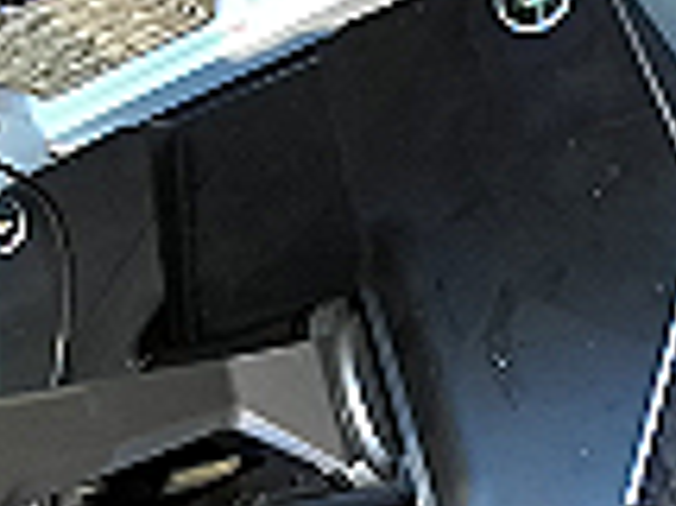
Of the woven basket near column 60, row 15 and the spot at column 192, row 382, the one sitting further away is the woven basket near column 60, row 15.
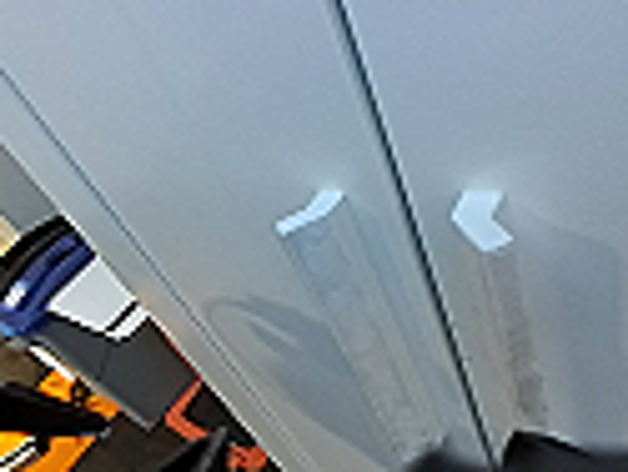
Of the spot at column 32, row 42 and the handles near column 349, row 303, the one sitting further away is the spot at column 32, row 42.
